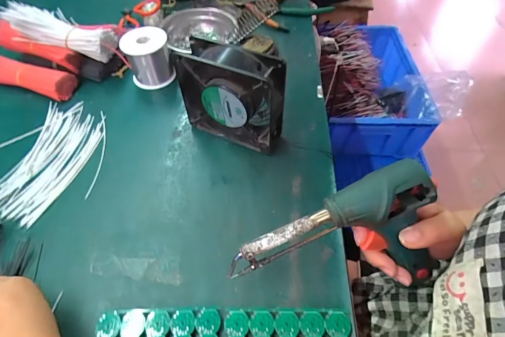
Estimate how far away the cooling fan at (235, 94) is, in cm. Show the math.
Opposite edges: (173, 51), (269, 152)
True size ~ 16.6 cm
Apparent size = sqrt((269 - 173)**2 + (152 - 51)**2) = 139 px
Focal length ~ 310 px
Distance from the camera = focal length * true size / apparent size = 310 * 16.6 / 139 = 37.0 cm
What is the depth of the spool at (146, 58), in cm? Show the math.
Opposite edges: (138, 27), (154, 90)
True size ~ 9.7 cm
Apparent size = sqrt((154 - 138)**2 + (90 - 27)**2) = 65 px
Distance from the camera = focal length * true size / apparent size = 310 * 9.7 / 65 = 46.3 cm
